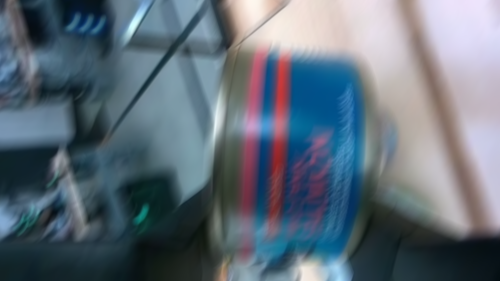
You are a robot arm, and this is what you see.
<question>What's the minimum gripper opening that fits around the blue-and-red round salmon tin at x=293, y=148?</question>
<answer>around 0.047m</answer>
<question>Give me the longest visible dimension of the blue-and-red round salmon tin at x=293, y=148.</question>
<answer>around 0.067m</answer>
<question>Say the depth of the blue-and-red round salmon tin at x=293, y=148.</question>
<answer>around 0.067m</answer>
